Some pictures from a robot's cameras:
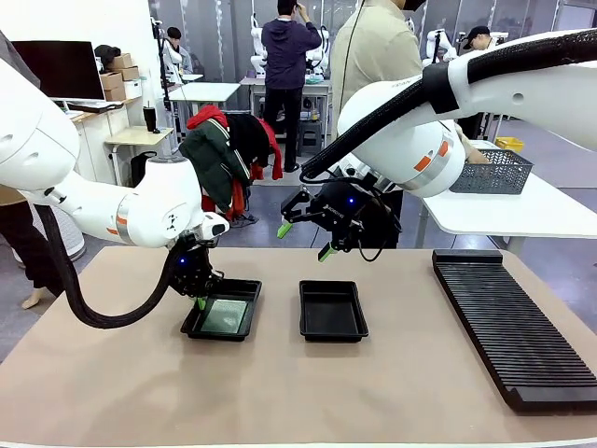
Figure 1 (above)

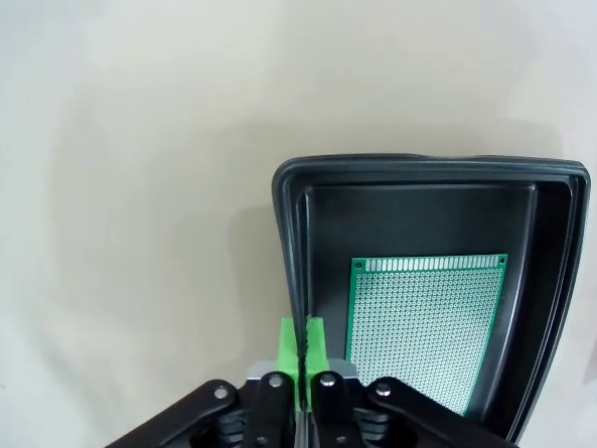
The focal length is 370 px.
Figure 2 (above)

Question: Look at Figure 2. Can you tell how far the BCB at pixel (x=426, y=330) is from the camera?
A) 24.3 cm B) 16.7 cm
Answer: B

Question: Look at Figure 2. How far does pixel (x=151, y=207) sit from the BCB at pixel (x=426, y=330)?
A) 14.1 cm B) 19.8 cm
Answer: A

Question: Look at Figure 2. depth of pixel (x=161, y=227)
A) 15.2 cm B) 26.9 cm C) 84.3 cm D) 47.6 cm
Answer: A

